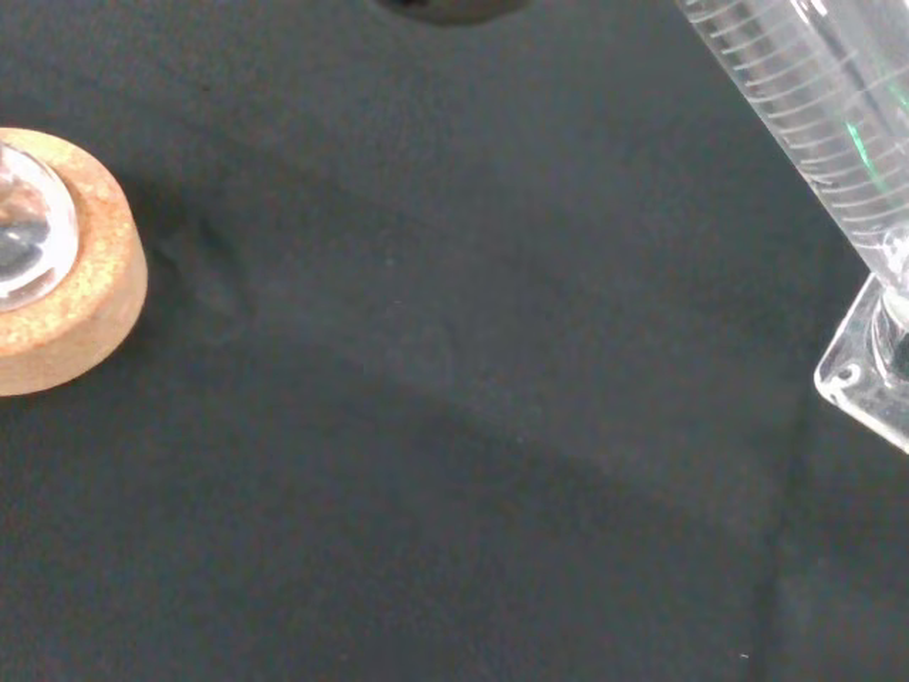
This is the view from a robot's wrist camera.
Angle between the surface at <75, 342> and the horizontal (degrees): 87 degrees
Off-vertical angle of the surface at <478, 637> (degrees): 90 degrees
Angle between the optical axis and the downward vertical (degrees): 28 degrees
